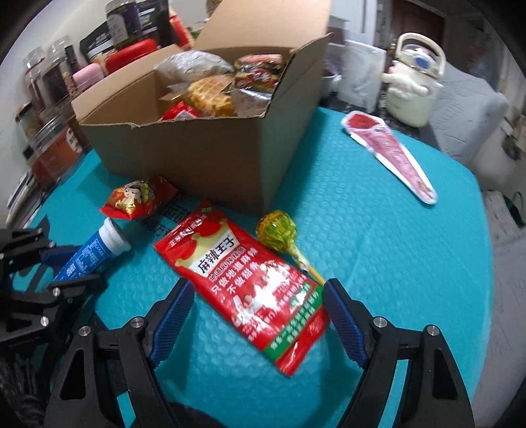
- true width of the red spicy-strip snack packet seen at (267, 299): 5.2 cm
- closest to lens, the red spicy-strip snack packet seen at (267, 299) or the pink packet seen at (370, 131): the red spicy-strip snack packet
